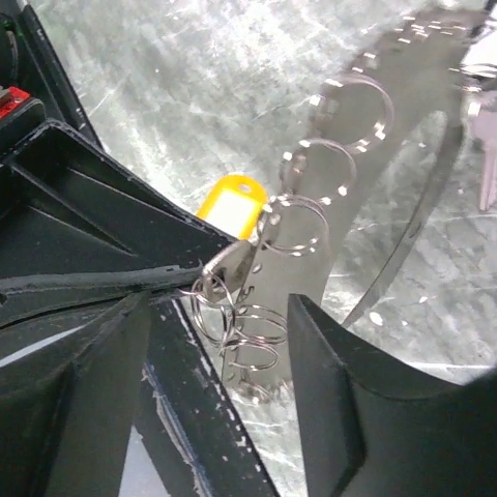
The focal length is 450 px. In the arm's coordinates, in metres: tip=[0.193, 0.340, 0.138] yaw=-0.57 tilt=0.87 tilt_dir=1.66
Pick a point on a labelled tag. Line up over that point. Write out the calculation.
Labelled tag: at (235, 201)
Going straight down, the gripper lands at: (359, 240)
Gap right in the image ≈ -0.018 m
Gap up in the image ≈ 0.029 m
Image right, in the arm's axes = (cos(yaw), sin(yaw)) = (cos(-0.57), sin(-0.57)) = (0.842, -0.540)
Image up, in the arm's axes = (-sin(yaw), cos(yaw)) = (0.540, 0.842)
Move = gap right × image right + gap up × image up = -0.018 × (0.842, -0.540) + 0.029 × (0.540, 0.842) = (0.001, 0.034) m
Goal = tip + move = (0.193, 0.340) + (0.001, 0.034) = (0.194, 0.374) m
Distance to move = √(0.001² + 0.034²) = 0.034 m
Lined up before moving (within 0.02 m)? 0.034 ≥ 0.02, so no
